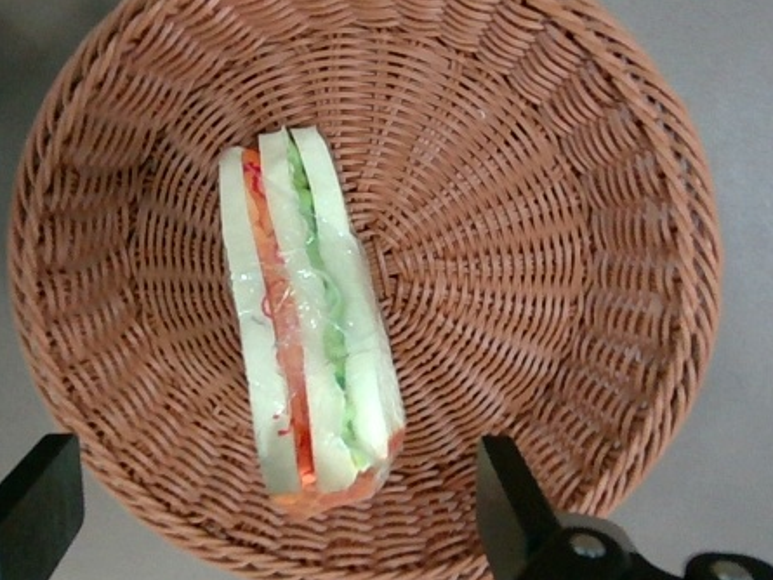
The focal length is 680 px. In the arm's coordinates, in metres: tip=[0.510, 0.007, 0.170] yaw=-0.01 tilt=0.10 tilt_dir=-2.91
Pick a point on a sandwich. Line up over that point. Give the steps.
Sandwich: pixel (304, 323)
Where the gripper would land: (318, 340)
Gap right in the image ≈ -0.006 m
Gap up in the image ≈ 0.004 m
Image right, in the arm's axes = (cos(yaw), sin(yaw)) = (cos(-0.01), sin(-0.01)) = (1.000, -0.010)
Image up, in the arm's axes = (-sin(yaw), cos(yaw)) = (0.010, 1.000)
Move = gap right · image right + gap up · image up = -0.006 · (1.000, -0.010) + 0.004 · (0.010, 1.000) = (-0.006, 0.004) m
Goal = tip + move = (0.510, 0.007) + (-0.006, 0.004) = (0.504, 0.011) m
Length of the move = √((-0.006)² + 0.004²) = 0.007 m
Lined up to begin with (within 0.02 m)? 0.007 < 0.02, so yes
